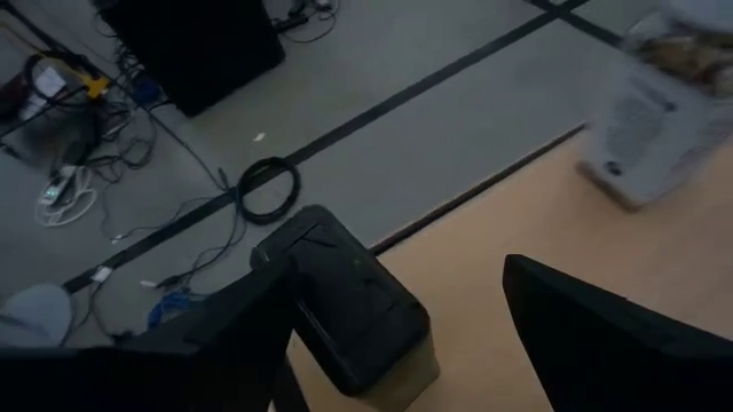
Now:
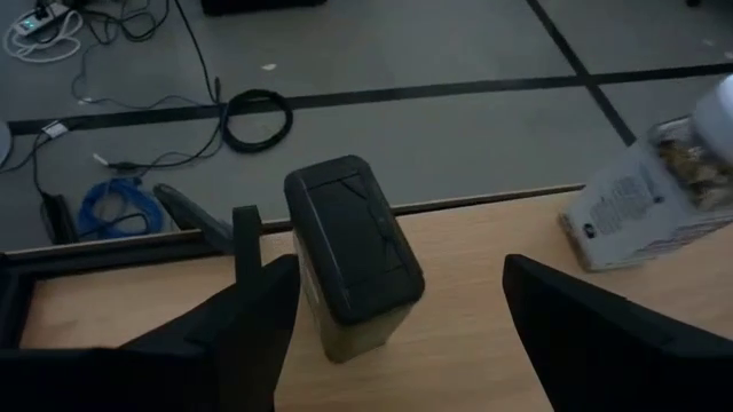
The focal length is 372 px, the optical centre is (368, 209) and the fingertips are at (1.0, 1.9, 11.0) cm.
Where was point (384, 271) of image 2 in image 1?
[374, 321]
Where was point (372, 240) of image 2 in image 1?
[354, 290]
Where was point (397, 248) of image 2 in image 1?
[382, 286]
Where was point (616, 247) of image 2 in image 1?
[650, 174]
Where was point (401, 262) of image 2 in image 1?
[392, 300]
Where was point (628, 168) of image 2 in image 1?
[622, 88]
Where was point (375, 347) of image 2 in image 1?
[427, 385]
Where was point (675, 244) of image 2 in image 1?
[715, 141]
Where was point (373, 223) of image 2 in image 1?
[350, 270]
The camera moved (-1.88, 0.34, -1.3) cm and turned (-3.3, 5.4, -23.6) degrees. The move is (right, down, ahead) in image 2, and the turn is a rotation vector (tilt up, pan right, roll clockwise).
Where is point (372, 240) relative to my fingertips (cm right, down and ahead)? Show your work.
Match in image 1: (354, 290)
Lens distortion: small
Without the rotation = (354, 290) rotated by (3.3, -5.4, 23.6) degrees = (293, 250)
Disparity in x = 293 - 372 = -79 px
Pixels from centre = 293 - 368 = -75 px
Depth = (focal length * move right - pixels from centre * move ahead) / disparity = (372 * (-1.88) - (-75) * (-1.3)) / (-79) = (-699.36 - 97.5) / (-79) = -796.86 / (-79) = 10.1 cm
Right of the camera = (x - centre x) * depth / focal length = (372 - 368) * 10.1 / 372 = 0.1 cm
Down from the camera = (y - centre y) * depth / focal length = (240 - 209) * 10.1 / 372 = 0.8 cm
Offset = (right, down, depth) - fingertips = (0.1, 0.8, 10.1) - (1.0, 1.9, 11.0) = (-0.9, -1.1, -0.9) cm
Would the fingertips close on that exact spot? maybe
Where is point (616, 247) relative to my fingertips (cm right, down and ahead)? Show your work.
Match in image 1: (650, 174)
Lens distortion: small
Without the rotation = (650, 174) rotated by (3.3, -5.4, 23.6) degrees = (594, 258)
Disparity in x = 594 - 616 = -22 px
Pixels from centre = 594 - 368 = 226 px
Depth = (focal length * move right - pixels from centre * move ahead) / disparity = (372 * (-1.88) - 226 * (-1.3)) / (-22) = (-699.36 - (-293.8)) / (-22) = -405.56 / (-22) = 18.4 cm
Right of the camera = (x - centre x) * depth / focal length = (616 - 368) * 18.4 / 372 = 12.3 cm
Down from the camera = (y - centre y) * depth / focal length = (247 - 209) * 18.4 / 372 = 1.9 cm
Offset = (right, down, depth) - fingertips = (12.3, 1.9, 18.4) - (1.0, 1.9, 11.0) = (11.3, 0.0, 7.4) cm
Would the fingertips close on that exact spot? no
